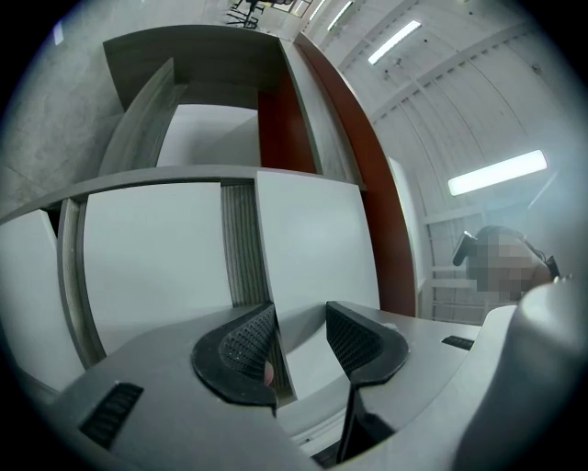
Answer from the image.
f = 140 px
how far away is the point at column 320, row 343 from the camera in this shot
9.6cm, roughly.
Find how much deeper the point at column 200, row 126 is than the point at column 266, row 192 in this image.
My estimate is 32.7cm.
depth of the point at column 217, row 186
The point at column 217, row 186 sits about 9.5cm away.
please estimate depth for the point at column 192, row 138
Roughly 40.7cm from the viewpoint.
For this image, is the point at column 188, row 259 less than 4cm away from the camera? (yes/no)
no
How far is the point at column 310, row 291 from me, looking through this camera?
Roughly 9.9cm.
how far apart the point at column 217, row 186 and the point at column 310, row 291
Best guess: 10.6cm.
